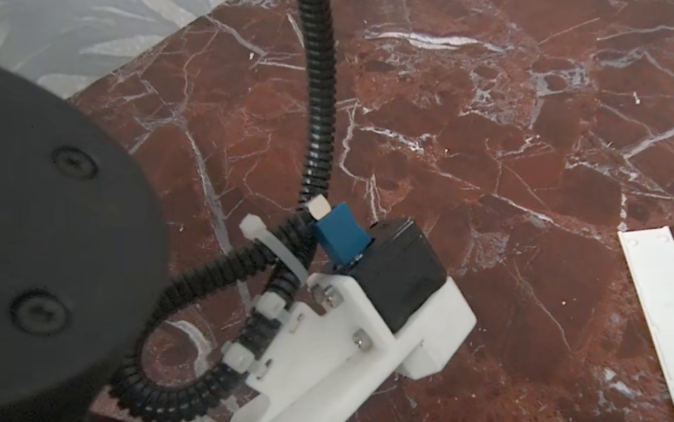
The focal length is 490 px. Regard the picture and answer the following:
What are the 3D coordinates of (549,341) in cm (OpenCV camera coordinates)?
(11.2, 6.5, 23.8)

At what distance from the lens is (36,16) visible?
534 millimetres

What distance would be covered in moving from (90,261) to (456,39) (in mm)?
391

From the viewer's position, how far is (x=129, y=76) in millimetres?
495

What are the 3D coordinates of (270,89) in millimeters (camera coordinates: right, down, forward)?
(-49, -92, 432)

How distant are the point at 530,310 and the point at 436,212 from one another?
87 mm

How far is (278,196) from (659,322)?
0.248m

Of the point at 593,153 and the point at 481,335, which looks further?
the point at 593,153

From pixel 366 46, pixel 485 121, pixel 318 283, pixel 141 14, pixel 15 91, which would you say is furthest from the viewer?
pixel 141 14

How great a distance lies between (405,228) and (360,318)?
31 millimetres

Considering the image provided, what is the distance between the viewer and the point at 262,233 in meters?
0.159

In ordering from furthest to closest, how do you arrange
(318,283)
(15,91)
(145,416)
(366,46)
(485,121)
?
(366,46) > (485,121) > (318,283) > (145,416) > (15,91)

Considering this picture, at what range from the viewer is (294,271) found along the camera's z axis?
16.1cm

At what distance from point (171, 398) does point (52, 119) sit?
0.085 m

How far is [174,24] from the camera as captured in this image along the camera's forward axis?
60.8cm

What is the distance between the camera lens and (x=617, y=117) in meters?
0.317

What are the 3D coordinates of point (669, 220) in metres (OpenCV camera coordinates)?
(0.197, 0.005, 0.259)

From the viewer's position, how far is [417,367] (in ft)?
0.538

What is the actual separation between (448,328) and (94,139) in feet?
0.384

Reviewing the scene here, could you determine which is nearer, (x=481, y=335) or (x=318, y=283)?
(x=318, y=283)

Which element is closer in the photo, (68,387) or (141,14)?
(68,387)

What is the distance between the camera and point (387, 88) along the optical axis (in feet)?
1.305

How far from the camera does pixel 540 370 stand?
23.0 centimetres
